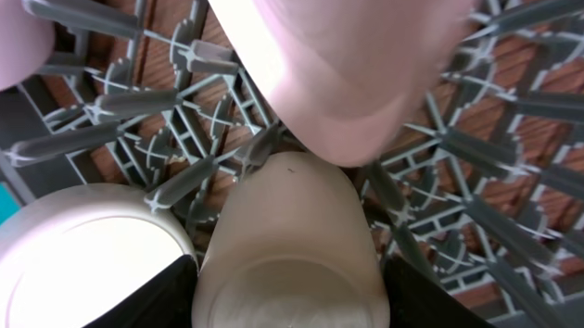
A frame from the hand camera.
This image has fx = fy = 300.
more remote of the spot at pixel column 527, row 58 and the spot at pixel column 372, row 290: The spot at pixel column 527, row 58.
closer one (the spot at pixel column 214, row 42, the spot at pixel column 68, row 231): The spot at pixel column 68, row 231.
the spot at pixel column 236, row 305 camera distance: 7.1 cm.
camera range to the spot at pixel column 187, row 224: 22.2 cm.
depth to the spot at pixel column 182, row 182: 17.6 cm.
